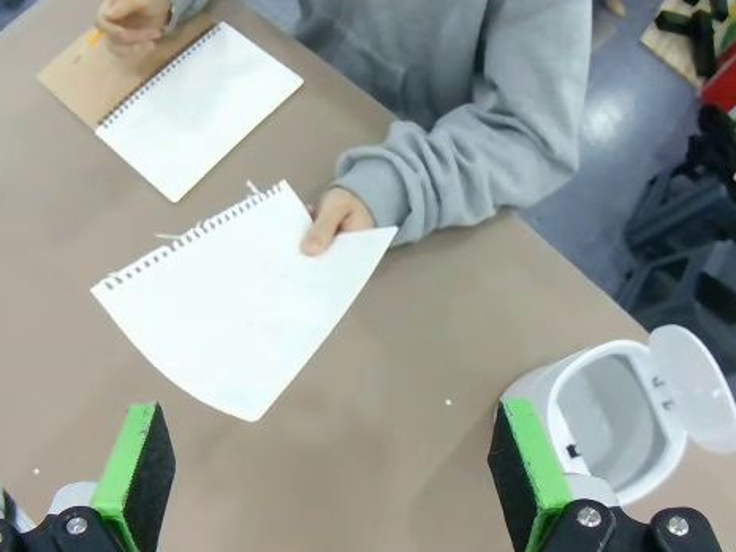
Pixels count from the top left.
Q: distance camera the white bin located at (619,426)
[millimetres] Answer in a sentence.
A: From where the picture was taken, the white bin located at (619,426) is about 533 mm away.
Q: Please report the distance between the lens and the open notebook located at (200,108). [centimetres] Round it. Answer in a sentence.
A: The open notebook located at (200,108) has a depth from the camera of 62 cm.
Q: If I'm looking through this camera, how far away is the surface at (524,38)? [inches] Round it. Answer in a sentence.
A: The surface at (524,38) is at a depth of 21 in.
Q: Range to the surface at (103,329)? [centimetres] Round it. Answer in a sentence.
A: The surface at (103,329) has a depth from the camera of 54 cm.
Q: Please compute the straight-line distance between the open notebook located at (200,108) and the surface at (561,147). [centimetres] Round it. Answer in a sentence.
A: The surface at (561,147) lies at a distance from the open notebook located at (200,108) of about 40 cm.
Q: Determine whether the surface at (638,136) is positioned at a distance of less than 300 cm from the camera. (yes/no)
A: Yes
